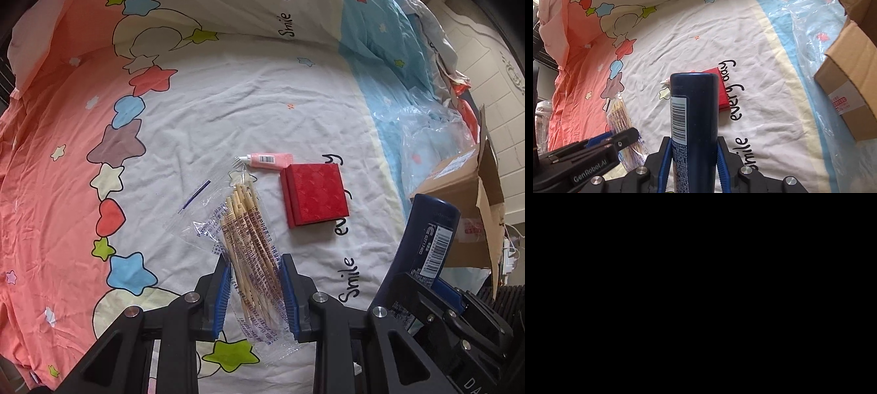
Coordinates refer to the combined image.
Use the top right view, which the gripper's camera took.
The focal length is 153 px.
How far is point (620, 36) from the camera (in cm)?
44.8
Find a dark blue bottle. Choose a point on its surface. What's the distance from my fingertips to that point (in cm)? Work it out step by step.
Where the fingertips would meet: at (694, 144), depth: about 12.9 cm
Dark blue bottle: at (694, 132), depth: about 9.5 cm
Ahead = object depth - fingertip depth = 9.5 - 12.9 = -3.4 cm
Right of the fingertips: about 0.0 cm
Down from the fingertips: about -1.8 cm
Total distance = sqrt(ahead^2 + right^2 + down^2) = sqrt((-3.4)^2 + 0.0^2 + (-1.8)^2) = 3.8 cm
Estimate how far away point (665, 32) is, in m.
0.365
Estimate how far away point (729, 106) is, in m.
0.240
